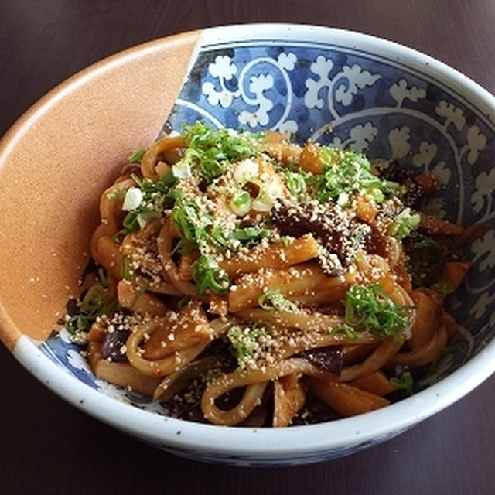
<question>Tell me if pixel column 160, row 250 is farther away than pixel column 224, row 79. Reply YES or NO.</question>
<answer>NO</answer>
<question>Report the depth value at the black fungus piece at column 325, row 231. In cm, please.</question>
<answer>I'd say 42.5 centimeters.</answer>
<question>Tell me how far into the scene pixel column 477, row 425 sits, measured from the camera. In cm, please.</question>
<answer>Somewhere near 42.8 centimeters.</answer>
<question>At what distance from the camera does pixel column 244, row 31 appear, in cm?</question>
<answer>Approximately 51.0 centimeters.</answer>
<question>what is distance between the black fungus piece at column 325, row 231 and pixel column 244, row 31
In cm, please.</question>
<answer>Straight line: 12.9 centimeters.</answer>
